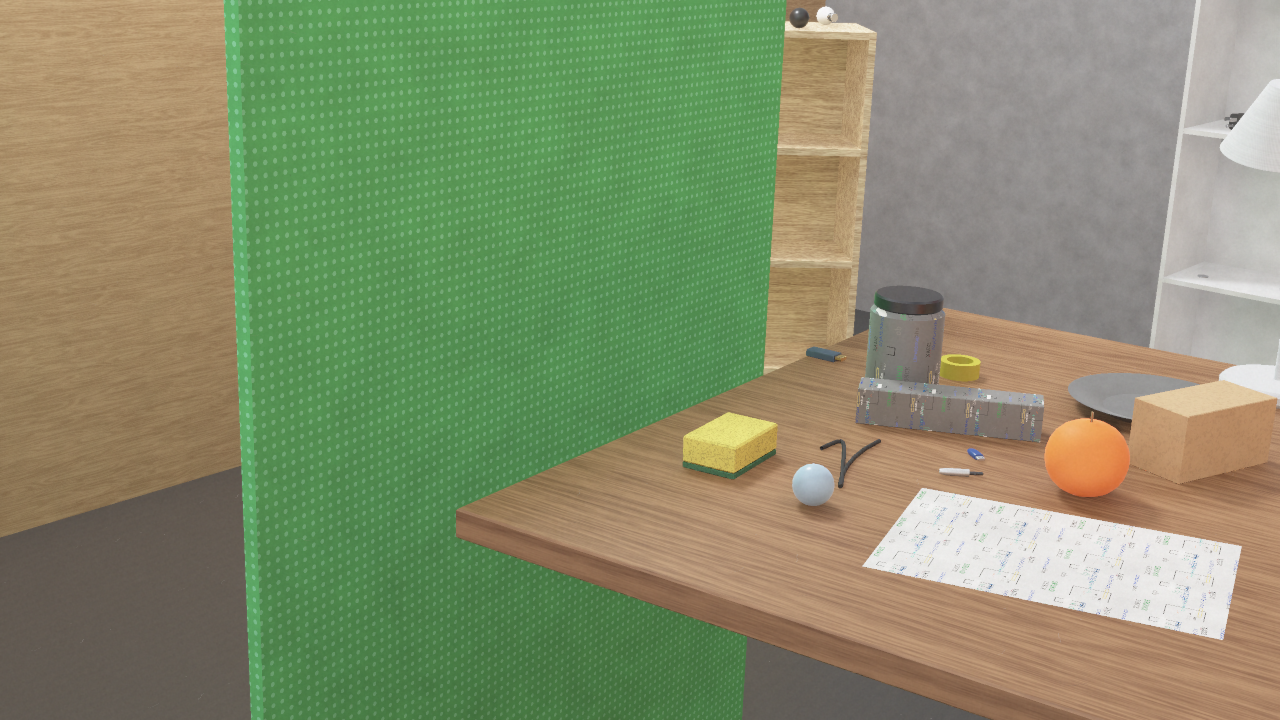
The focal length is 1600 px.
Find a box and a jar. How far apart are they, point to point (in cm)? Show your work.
Box: at (1201, 431), depth ≈ 160.3 cm
Jar: at (906, 335), depth ≈ 176.2 cm
Gap across the image ≈ 28.6 cm
Depth gap = 176.2 − 160.3 = 15.9 cm
Straight-line distance = √(gap across the image² + depth gap²) = √(28.6² + 15.9²) = 32.7 cm
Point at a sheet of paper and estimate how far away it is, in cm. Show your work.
Position in the image: (1064, 561)
Edges: (893, 525), (1231, 593)
Size in pixels = √((1231 − 893)² + (593 − 525)²) = 345 px
True size ≈ 29.6 cm
Depth = focal length × true size ÷ size in pixels = 1600 × 29.6 ÷ 345 = 137.3 cm
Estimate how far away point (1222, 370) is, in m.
1.998
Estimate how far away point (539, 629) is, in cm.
209.4
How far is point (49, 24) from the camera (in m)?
3.339
